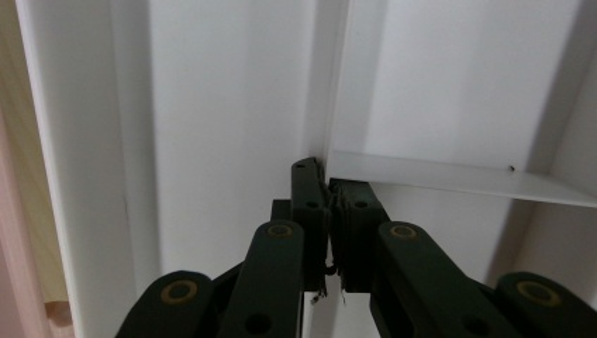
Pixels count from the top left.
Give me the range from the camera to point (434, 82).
145 mm
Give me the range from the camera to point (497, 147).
161 mm
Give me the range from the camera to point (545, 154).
161 mm
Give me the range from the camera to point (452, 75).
143 mm
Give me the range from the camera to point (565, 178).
153 mm
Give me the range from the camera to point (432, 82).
145 mm
